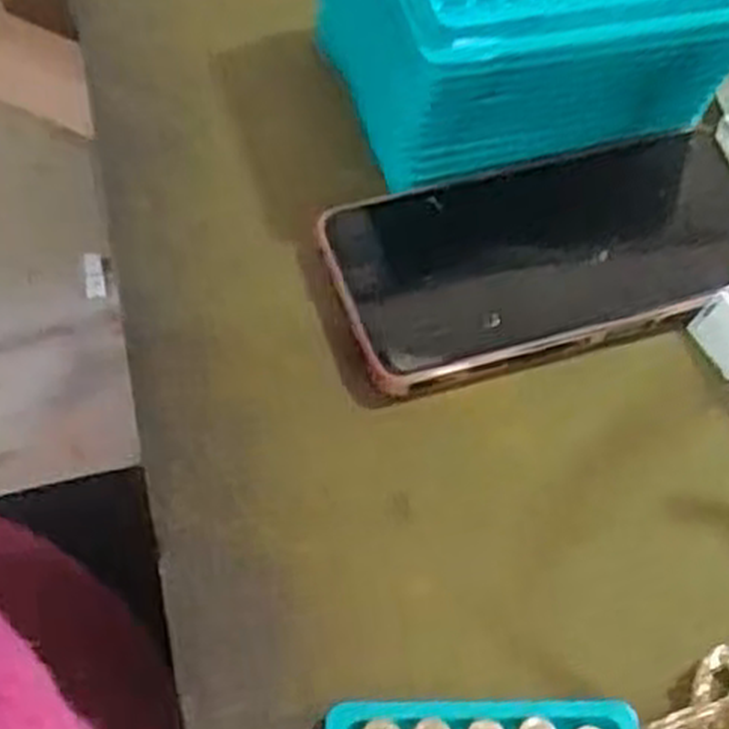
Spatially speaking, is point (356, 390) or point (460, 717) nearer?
point (460, 717)

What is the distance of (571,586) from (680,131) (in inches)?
7.71

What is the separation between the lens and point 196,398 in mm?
373

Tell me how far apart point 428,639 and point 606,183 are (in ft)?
0.683

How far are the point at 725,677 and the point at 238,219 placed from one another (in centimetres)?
23.8

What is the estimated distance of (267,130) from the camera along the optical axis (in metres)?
0.427

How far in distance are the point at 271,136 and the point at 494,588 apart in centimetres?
19.7

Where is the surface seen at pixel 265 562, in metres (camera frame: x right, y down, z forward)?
(-0.032, 0.065, 0.338)

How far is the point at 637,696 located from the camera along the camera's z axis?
31.7 cm

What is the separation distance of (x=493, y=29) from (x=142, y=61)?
0.154 m

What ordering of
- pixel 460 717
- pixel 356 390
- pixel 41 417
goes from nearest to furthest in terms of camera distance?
1. pixel 460 717
2. pixel 356 390
3. pixel 41 417

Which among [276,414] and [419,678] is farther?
[276,414]

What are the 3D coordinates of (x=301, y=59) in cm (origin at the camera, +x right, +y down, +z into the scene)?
(-2.4, -11.6, 44.0)

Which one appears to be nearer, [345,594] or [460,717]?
[460,717]

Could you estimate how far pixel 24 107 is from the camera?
113.5 cm

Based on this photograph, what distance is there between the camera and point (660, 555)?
34.5 centimetres

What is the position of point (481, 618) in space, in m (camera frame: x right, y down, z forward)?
(0.038, 0.081, 0.329)

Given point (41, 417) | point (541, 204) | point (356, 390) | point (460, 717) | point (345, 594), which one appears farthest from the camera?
point (41, 417)

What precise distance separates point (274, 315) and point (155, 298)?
0.142 feet

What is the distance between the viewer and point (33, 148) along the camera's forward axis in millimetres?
1167

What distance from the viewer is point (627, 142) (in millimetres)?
427

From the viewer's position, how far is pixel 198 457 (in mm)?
358

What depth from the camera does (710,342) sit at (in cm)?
38.9
